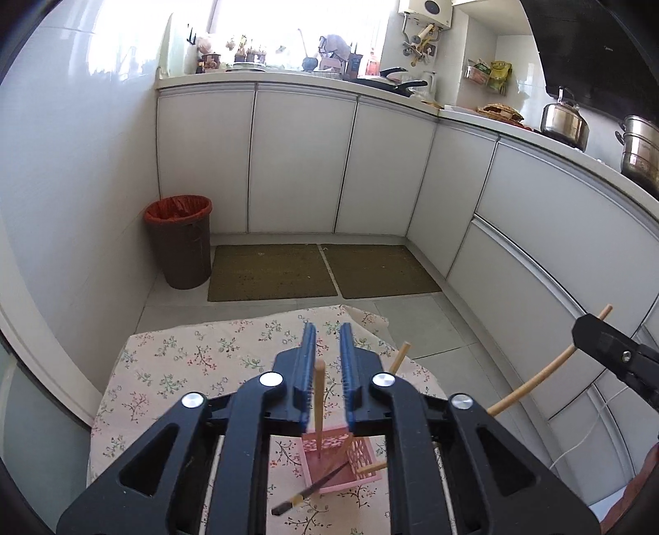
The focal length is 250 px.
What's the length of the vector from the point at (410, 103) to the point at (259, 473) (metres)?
1.201 m
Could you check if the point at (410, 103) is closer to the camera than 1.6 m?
yes
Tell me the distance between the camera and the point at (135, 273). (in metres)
0.690 m
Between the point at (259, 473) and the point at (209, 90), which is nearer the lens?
the point at (259, 473)
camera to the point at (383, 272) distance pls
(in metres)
1.167 m
